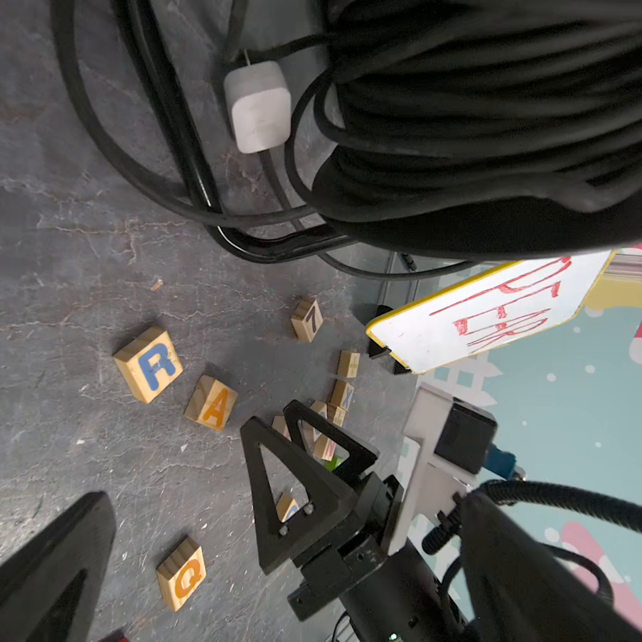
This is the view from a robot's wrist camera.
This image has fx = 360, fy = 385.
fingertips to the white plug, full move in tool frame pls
left: 14 mm, up: 97 mm, forward: 176 mm

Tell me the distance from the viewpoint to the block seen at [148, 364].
203 mm

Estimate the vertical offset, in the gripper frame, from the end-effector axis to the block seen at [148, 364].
down: 29 mm

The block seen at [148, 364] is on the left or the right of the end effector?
left

